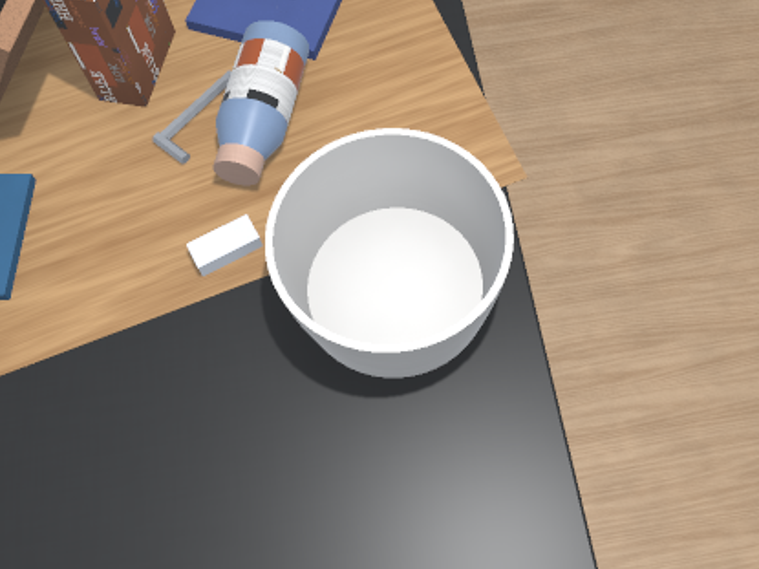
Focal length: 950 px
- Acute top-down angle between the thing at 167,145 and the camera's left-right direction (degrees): 50
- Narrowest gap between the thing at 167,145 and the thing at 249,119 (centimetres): 1.0
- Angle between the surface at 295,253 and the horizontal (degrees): 82
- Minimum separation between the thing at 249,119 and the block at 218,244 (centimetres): 2.2
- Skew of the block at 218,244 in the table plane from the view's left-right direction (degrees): 29
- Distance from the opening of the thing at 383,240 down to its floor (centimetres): 7.2
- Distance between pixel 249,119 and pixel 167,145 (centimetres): 7.1
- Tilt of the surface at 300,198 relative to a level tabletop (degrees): 84
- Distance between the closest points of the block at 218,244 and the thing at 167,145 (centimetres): 6.1
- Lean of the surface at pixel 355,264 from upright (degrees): 90
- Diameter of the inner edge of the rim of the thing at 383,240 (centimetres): 12.7
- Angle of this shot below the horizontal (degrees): 67
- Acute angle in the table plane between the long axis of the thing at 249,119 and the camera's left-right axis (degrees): 79
